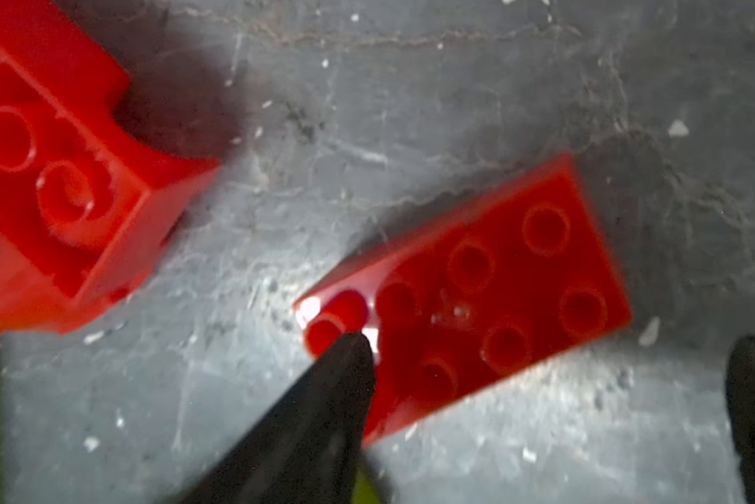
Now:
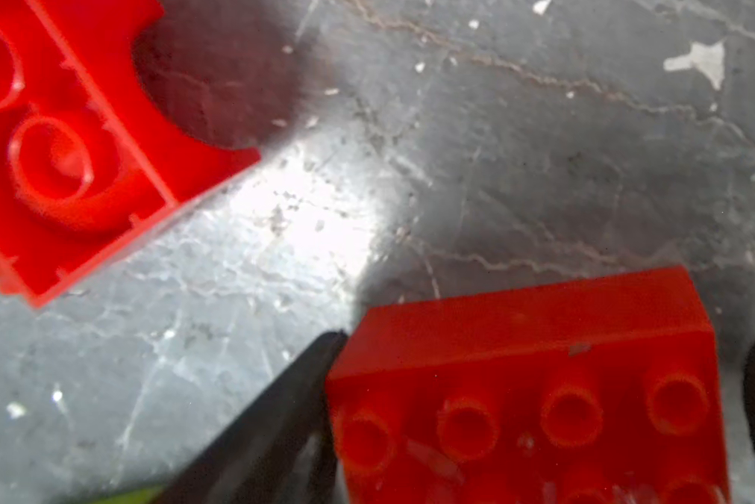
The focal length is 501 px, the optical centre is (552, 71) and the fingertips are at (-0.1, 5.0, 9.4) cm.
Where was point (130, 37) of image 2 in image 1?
[108, 98]
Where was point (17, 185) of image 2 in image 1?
[48, 224]
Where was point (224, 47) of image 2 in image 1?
[183, 96]
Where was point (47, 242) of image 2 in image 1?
[76, 262]
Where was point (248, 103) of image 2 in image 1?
[210, 133]
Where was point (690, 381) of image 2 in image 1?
[552, 209]
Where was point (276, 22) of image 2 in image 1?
[216, 65]
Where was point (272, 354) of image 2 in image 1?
[273, 333]
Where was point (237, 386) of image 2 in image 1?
[253, 368]
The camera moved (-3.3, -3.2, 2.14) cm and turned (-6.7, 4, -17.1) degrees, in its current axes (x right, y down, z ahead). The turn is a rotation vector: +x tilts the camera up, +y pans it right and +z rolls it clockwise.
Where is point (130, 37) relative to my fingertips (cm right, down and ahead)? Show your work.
Same point in image 1: (108, 98)
Lens distortion: small
Corrected for the turn = (108, 98) rotated by (6.7, -4, 17.1) degrees = (55, -109)
Disparity in y = -109 − 37 = -146 px
Pixels from centre = -109 − 71 = -180 px
Depth = (focal length × move down − pixels from centre × move ahead) / disparity = (501 × (-3.2) − (-180) × 2.14) / (-146) = (-1603.2 − (-385.2)) / (-146) = -1218 / (-146) = 8.3 cm
Right of the camera = (x − centre x) × depth / focal length = (130 − 552) × 8.3 / 501 = -7.0 cm
Down from the camera = (y − centre y) × depth / focal length = (37 − 71) × 8.3 / 501 = -0.6 cm
From the fingertips = (right, down, depth) − fingertips = (-7.0, -0.6, 8.3) − (-0.1, 5.0, 9.4) = (-6.9, -5.6, -1.1) cm
Is that point where the fingertips would close? no
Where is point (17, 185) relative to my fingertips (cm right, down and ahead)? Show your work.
Same point in image 1: (48, 224)
Lens distortion: small
Corrected for the turn = (48, 224) rotated by (6.7, -4, 17.1) degrees = (-37, 4)
Disparity in y = 4 − 185 = -181 px
Pixels from centre = 4 − 71 = -67 px
Depth = (focal length × move down − pixels from centre × move ahead) / disparity = (501 × (-3.2) − (-67) × 2.14) / (-181) = (-1603.2 − (-143.38)) / (-181) = -1459.82 / (-181) = 8.1 cm
Right of the camera = (x − centre x) × depth / focal length = (17 − 552) × 8.1 / 501 = -8.6 cm
Down from the camera = (y − centre y) × depth / focal length = (185 − 71) × 8.1 / 501 = 1.8 cm
From the fingertips = (right, down, depth) − fingertips = (-8.6, 1.8, 8.1) − (-0.1, 5.0, 9.4) = (-8.5, -3.2, -1.3) cm
Is that point where the fingertips would close? no
